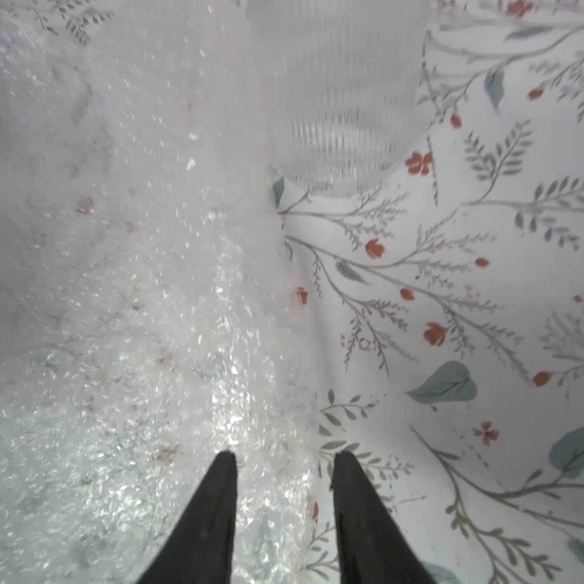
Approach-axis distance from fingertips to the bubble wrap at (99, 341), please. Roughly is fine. Around 0.11 m to go.
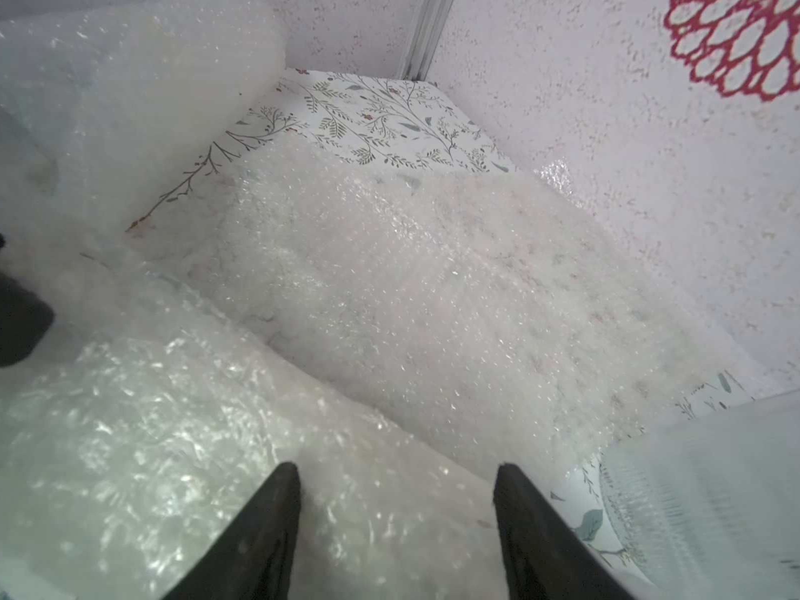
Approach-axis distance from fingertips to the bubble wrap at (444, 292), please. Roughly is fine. Around 0.20 m to go.
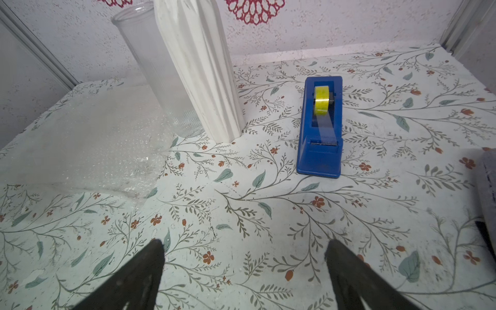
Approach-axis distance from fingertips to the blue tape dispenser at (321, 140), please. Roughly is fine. Around 0.14 m to go.
